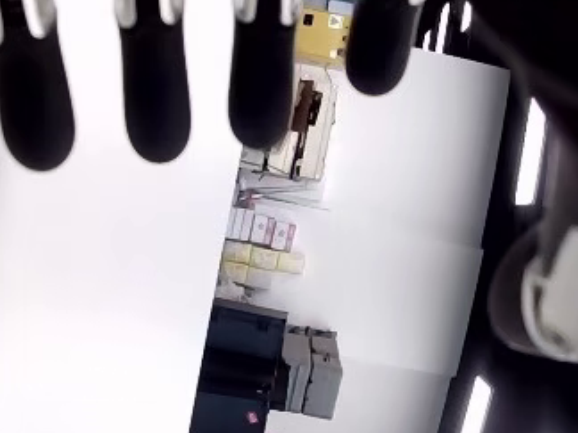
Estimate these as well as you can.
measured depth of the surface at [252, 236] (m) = 4.438
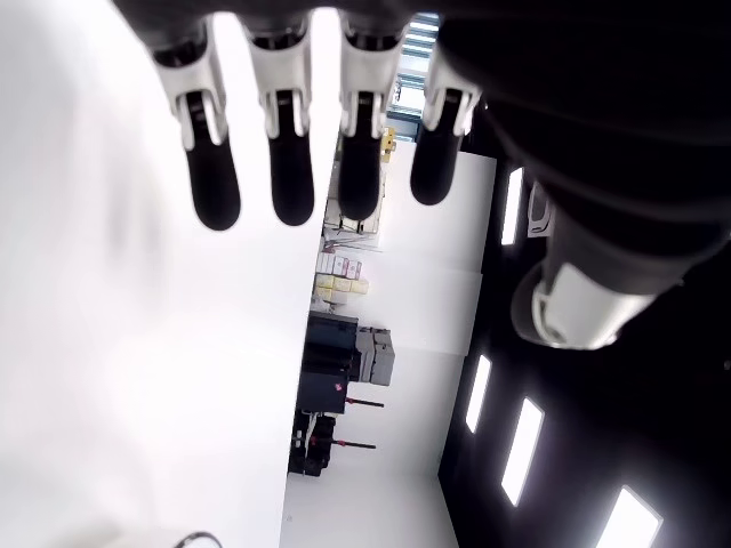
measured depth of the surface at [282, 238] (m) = 0.402
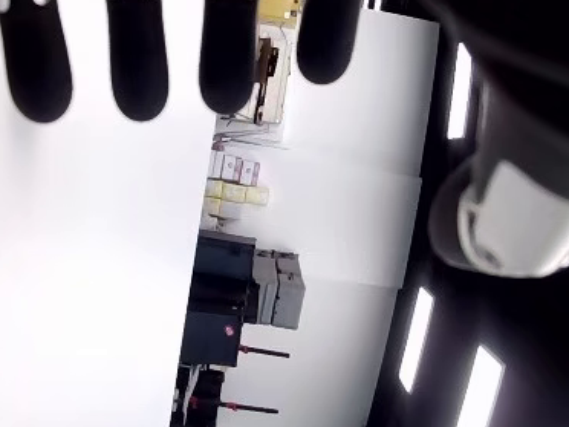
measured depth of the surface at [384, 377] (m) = 4.859
